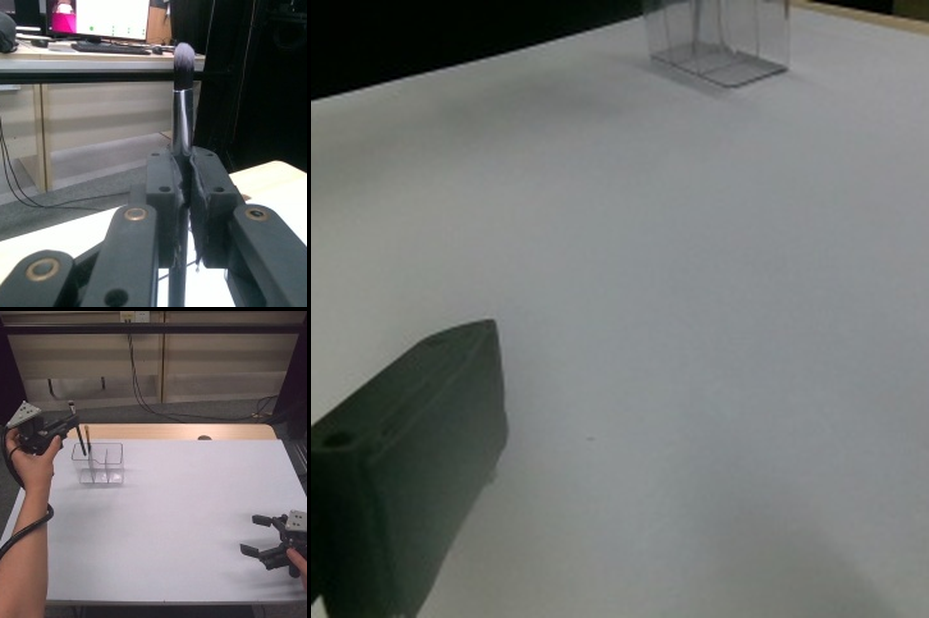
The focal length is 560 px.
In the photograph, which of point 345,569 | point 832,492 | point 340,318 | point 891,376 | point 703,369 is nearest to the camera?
point 345,569

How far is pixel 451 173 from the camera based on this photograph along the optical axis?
0.377 meters

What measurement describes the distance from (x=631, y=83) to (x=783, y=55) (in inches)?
4.80

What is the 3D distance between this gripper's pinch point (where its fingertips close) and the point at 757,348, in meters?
0.094

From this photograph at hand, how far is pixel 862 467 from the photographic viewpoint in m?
0.154

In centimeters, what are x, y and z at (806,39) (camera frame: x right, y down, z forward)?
(16.0, -23.2, 46.1)

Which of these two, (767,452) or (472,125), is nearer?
(767,452)

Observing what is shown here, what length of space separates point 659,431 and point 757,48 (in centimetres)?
32.8

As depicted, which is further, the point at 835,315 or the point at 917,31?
the point at 917,31

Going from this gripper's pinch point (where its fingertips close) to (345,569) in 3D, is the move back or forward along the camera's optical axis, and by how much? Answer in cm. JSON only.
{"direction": "back", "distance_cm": 4.4}

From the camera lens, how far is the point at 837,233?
9.63 inches

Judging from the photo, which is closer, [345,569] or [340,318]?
[345,569]

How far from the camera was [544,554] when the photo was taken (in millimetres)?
160

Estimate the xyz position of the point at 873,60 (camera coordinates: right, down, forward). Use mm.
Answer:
(191, -188, 398)

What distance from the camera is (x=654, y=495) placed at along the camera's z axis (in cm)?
16.5

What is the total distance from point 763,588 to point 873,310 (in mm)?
113

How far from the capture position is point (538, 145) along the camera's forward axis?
38.7 centimetres

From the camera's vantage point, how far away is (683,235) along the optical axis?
268 millimetres

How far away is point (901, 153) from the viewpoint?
28.8 cm

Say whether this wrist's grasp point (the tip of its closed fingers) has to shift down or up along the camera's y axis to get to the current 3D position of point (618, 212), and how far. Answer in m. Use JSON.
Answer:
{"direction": "up", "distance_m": 0.057}

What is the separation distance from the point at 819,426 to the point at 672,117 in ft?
0.905

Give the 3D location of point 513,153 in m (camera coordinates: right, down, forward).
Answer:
(-0.070, -0.104, 0.386)

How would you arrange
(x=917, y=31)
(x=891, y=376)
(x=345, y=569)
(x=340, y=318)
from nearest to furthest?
(x=345, y=569)
(x=891, y=376)
(x=340, y=318)
(x=917, y=31)

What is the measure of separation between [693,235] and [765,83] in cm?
20.1

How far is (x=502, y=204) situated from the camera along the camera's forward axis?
0.330m

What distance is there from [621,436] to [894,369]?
0.094 meters

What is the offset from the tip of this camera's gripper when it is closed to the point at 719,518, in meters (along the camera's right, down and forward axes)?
(0.003, 0.052, 0.044)
